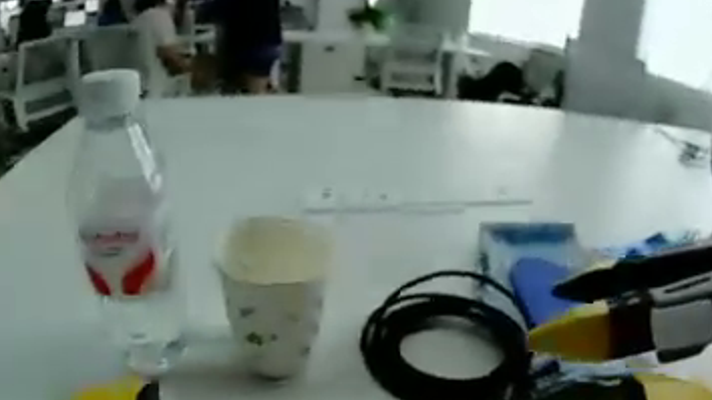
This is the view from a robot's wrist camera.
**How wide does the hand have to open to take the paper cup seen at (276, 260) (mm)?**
52 mm

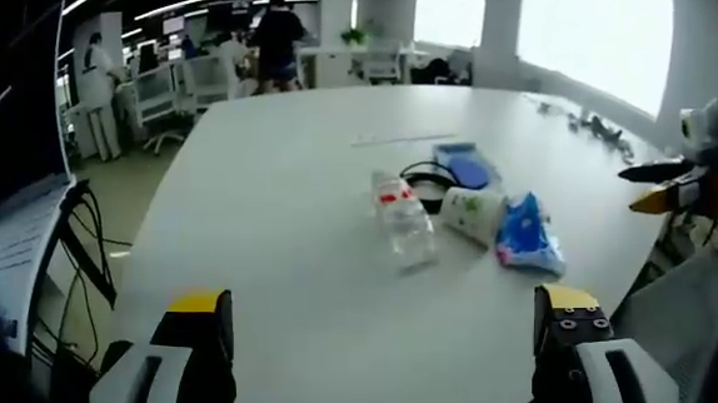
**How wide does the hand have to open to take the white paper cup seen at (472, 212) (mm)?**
61 mm

